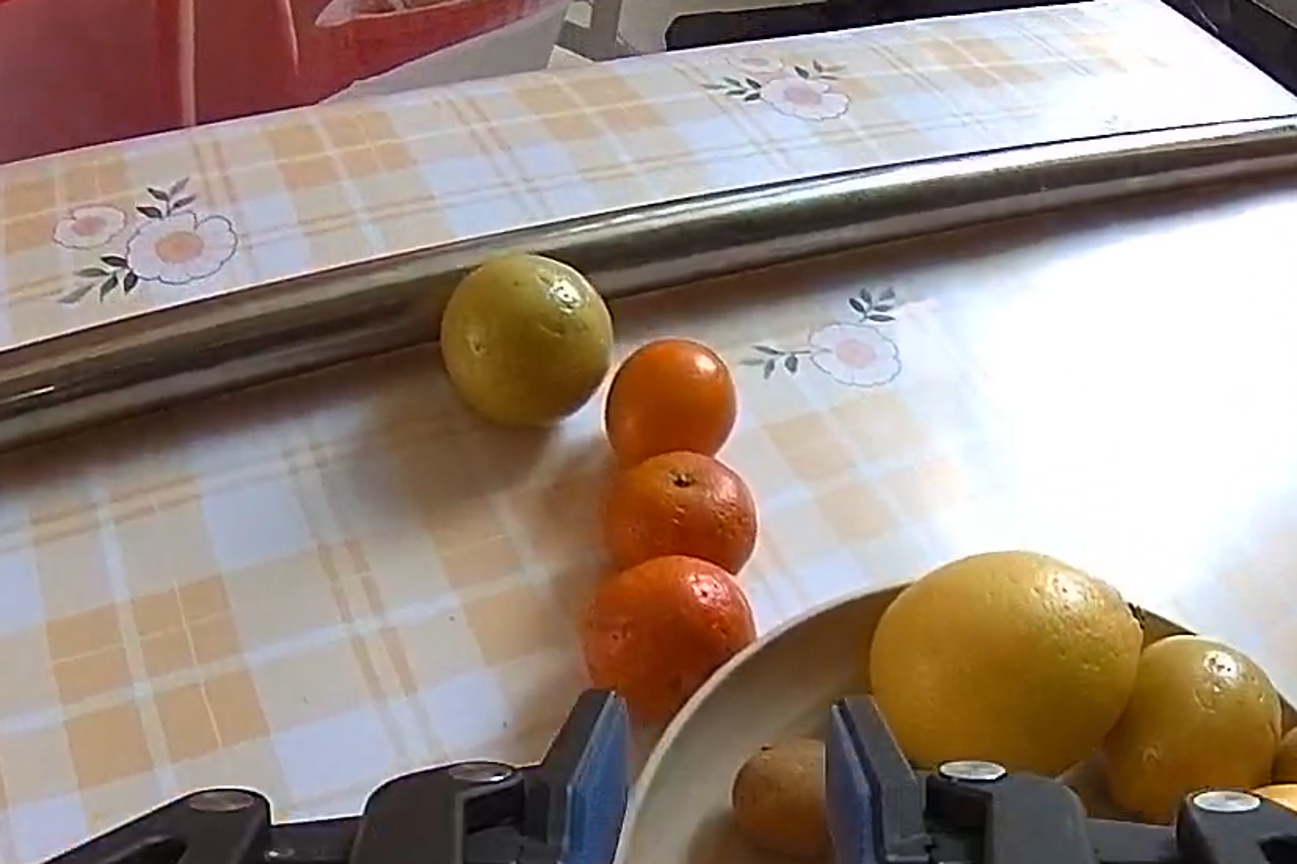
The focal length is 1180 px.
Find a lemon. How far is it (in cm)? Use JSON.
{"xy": [998, 657], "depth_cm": 24.1}
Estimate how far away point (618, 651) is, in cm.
25.8
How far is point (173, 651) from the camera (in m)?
0.261
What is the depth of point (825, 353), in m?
0.377
